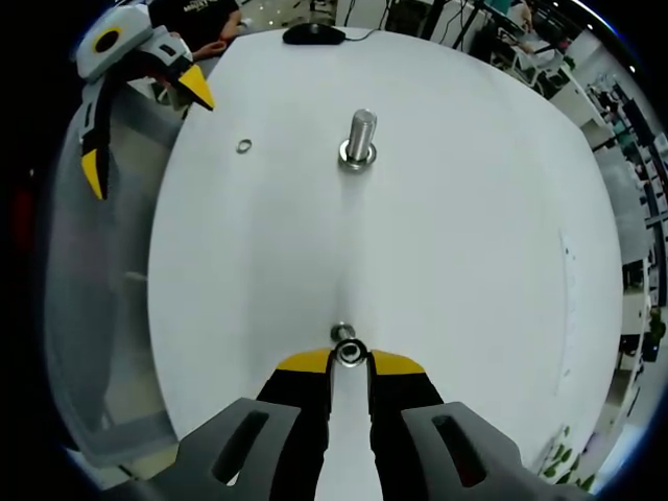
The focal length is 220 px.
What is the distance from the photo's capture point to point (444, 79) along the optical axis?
253 mm

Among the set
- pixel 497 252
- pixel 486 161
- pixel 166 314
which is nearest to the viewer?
pixel 166 314

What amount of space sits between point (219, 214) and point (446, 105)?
0.32 meters

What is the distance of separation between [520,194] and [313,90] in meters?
0.31

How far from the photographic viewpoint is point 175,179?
0.19 m

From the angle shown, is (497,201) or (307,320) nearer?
(307,320)

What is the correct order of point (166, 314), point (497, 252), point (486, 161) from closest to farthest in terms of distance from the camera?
point (166, 314) → point (497, 252) → point (486, 161)

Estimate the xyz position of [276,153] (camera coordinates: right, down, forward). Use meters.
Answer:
(-0.068, -0.104, 0.204)

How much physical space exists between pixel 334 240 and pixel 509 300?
210 millimetres

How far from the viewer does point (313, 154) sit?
8.13 inches

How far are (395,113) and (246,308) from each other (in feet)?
0.89

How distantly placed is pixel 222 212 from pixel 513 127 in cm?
45.7

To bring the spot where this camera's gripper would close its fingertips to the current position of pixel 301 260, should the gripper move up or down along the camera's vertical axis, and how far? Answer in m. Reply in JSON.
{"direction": "up", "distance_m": 0.057}

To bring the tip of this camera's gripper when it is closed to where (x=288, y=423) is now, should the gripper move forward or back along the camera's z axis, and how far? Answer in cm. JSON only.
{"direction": "back", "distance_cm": 7.7}

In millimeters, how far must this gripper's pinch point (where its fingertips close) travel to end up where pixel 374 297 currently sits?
71

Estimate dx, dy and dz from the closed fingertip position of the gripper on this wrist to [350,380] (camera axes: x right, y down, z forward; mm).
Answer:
(3, 49, 48)

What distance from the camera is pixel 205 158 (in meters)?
0.20

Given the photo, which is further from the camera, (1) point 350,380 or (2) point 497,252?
(2) point 497,252

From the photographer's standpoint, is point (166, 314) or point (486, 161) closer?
point (166, 314)

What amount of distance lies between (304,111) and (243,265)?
186 mm

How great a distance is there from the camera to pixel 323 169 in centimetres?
20.4

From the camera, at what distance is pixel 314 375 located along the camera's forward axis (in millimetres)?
78

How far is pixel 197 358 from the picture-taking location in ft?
0.54

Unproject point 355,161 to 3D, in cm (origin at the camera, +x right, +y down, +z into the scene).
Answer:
(1.2, -8.6, 19.0)

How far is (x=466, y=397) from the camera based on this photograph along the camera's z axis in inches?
6.96

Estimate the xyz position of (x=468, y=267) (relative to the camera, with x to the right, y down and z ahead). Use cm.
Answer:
(12.8, 1.3, 19.9)

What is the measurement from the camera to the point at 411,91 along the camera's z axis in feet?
0.78
